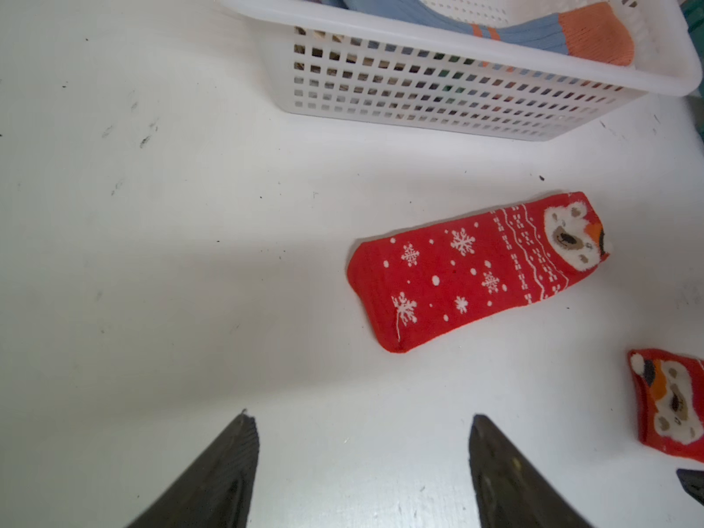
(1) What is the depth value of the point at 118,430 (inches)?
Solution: 7
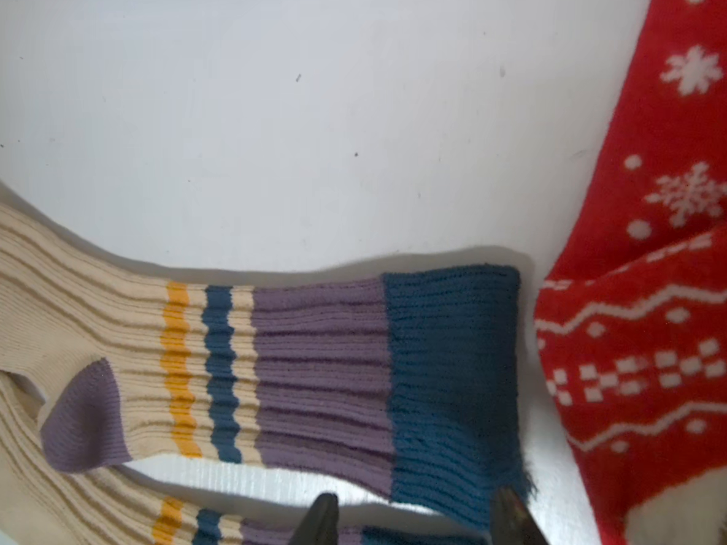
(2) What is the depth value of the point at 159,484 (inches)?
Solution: 7
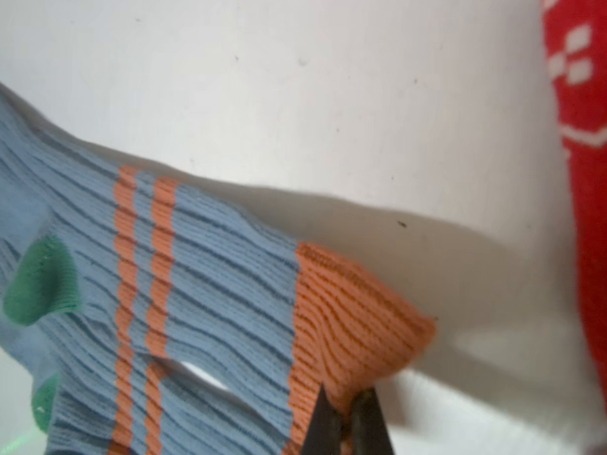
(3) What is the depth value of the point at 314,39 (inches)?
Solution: 3
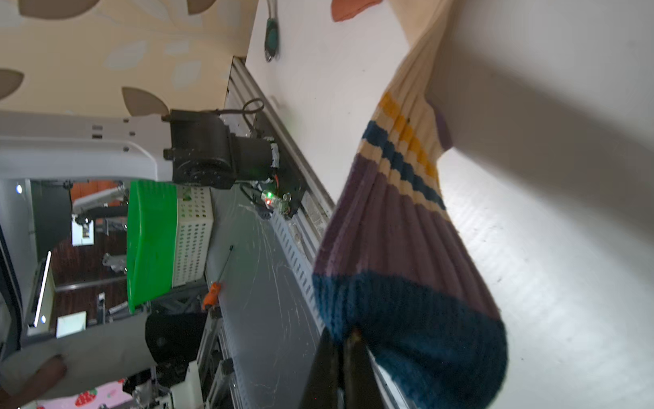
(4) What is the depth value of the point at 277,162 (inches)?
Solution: 16
